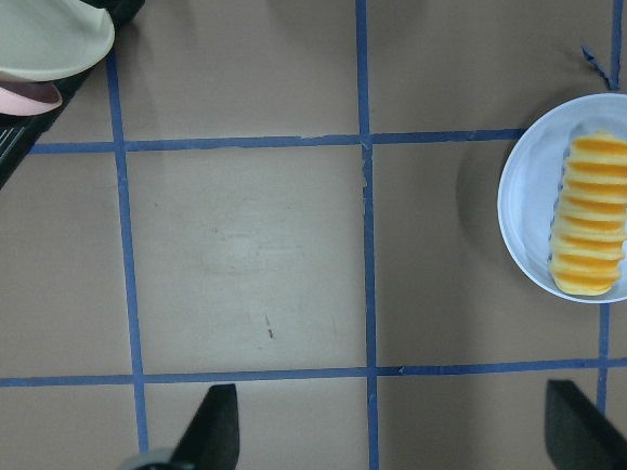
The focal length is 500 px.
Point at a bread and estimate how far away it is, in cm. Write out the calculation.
Location: (588, 229)
Edges: (577, 294), (610, 133)
Span in pixels = √((610 − 577)² + (294 − 133)²) = 164 px
True span ≈ 15.2 cm
Depth = focal length × true span ÷ span in pixels = 500 × 15.2 ÷ 164 = 46.3 cm
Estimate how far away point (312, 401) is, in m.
0.526
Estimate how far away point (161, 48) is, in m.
0.478
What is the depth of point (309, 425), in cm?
52.9
